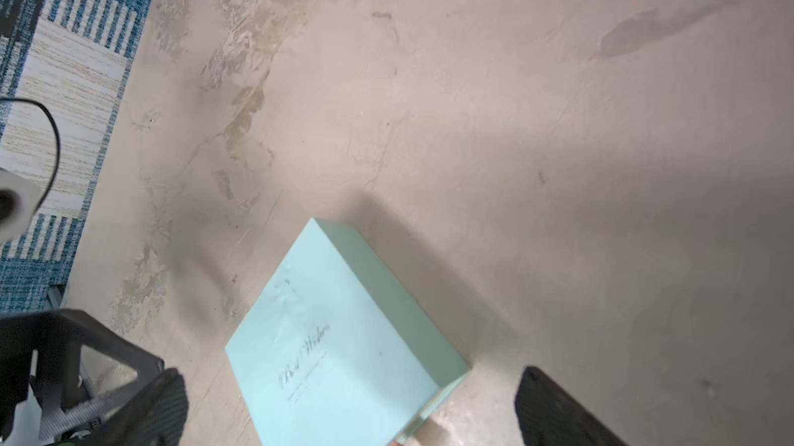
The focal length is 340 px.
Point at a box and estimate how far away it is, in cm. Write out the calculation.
Position in the image: (343, 359)
Edge pixels: (259, 436), (401, 284)
Apparent span = √((401 - 259)² + (436 - 284)²) = 208 px
Real span ≈ 9.8 cm
Depth = focal length × real span / apparent span = 340 × 9.8 / 208 = 16.0 cm
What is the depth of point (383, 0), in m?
0.221
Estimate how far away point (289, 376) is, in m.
0.165
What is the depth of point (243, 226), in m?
0.268
